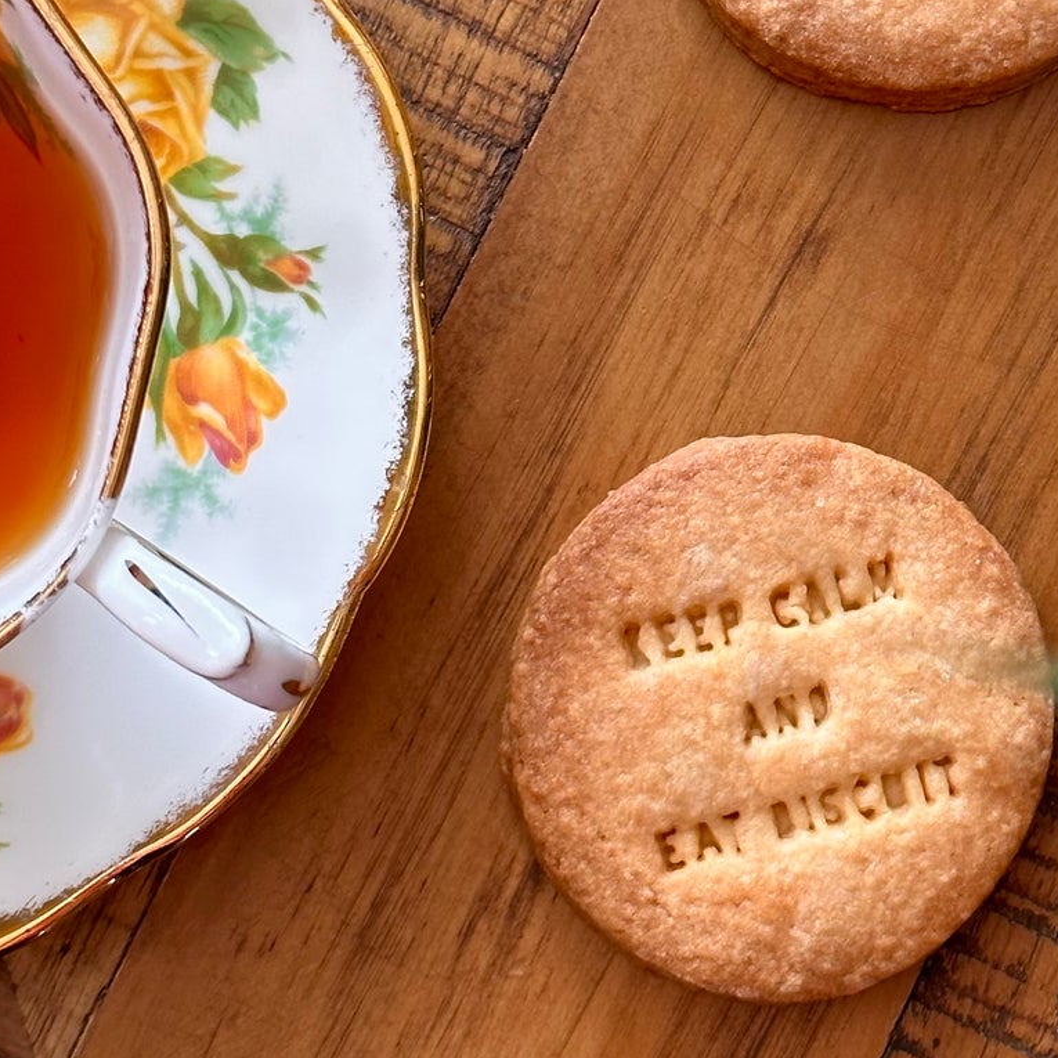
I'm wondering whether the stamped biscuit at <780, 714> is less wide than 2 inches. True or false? false
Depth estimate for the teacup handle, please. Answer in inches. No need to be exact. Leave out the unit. 11
